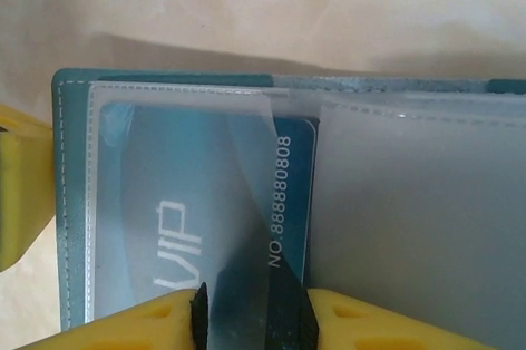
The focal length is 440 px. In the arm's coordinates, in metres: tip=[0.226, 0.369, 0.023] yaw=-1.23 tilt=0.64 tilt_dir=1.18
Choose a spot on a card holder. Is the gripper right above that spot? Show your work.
Card holder: pixel (473, 241)
Going straight down, the gripper lands at: (252, 310)
Gap right in the picture ~ 0.042 m
Gap up in the picture ~ 0.019 m
Picture right, in the arm's axes = (cos(yaw), sin(yaw)) = (cos(-1.23), sin(-1.23)) = (0.334, -0.942)
Picture up, in the arm's axes = (-sin(yaw), cos(yaw)) = (0.942, 0.334)
Move = gap right * picture right + gap up * picture up = 0.042 * (0.334, -0.942) + 0.019 * (0.942, 0.334) = (0.032, -0.033) m
Target = tip + move = (0.226, 0.369) + (0.032, -0.033) = (0.258, 0.336) m
Distance to move = sqrt(0.032**2 + (-0.033)**2) = 0.046 m
Lined up (within 0.02 m)? 0.046 >= 0.02, so no
